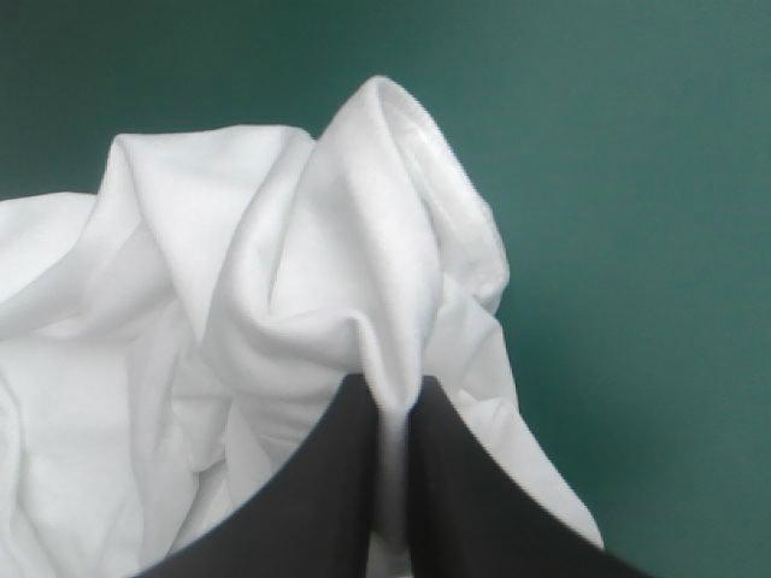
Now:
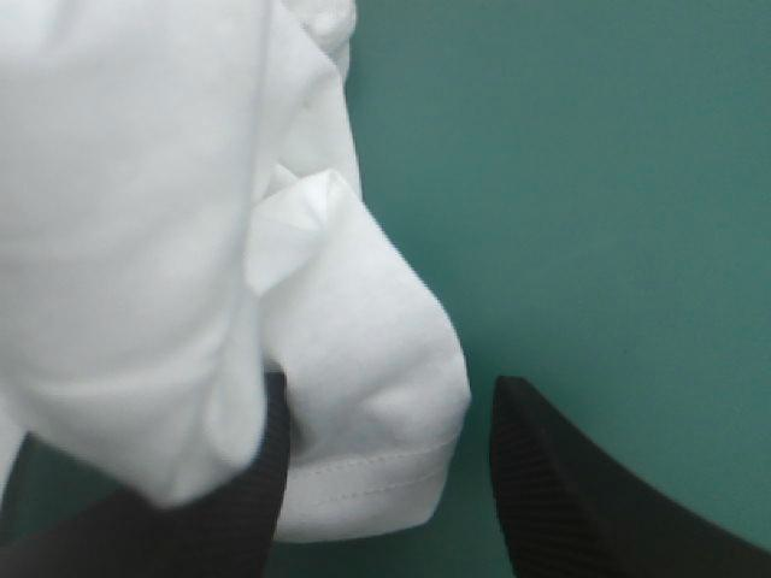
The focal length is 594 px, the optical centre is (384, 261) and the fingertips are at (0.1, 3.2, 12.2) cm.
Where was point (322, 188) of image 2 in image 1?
[495, 410]
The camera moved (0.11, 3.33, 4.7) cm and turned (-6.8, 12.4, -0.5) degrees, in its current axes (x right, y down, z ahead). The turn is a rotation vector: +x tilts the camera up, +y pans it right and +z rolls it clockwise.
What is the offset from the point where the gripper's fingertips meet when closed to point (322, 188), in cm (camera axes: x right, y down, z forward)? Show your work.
Same point in image 1: (495, 410)
Lens distortion: small
Without the rotation = (495, 410) rotated by (6.8, -12.4, 0.5) degrees = (363, 335)
Parallax in y = 335 - 188 = 147 px
Pixels from centre = 335 - 261 = 74 px
Depth = (focal length · move down - pixels from centre · move ahead) / parallax = (594 · 3.33 - 74 · 4.7) / 147 = (1978.02 - 347.8) / 147 = 1630.22 / 147 = 11.1 cm
Right of the camera = (x - centre x) · depth / focal length = (322 - 384) · 11.1 / 594 = -1.2 cm
Down from the camera = (y - centre y) · depth / focal length = (188 - 261) · 11.1 / 594 = -1.4 cm
Offset = (right, down, depth) - fingertips = (-1.2, -1.4, 11.1) - (0.1, 3.2, 12.2) = (-1.3, -4.6, -1.1) cm
Is that point where the fingertips would close? no
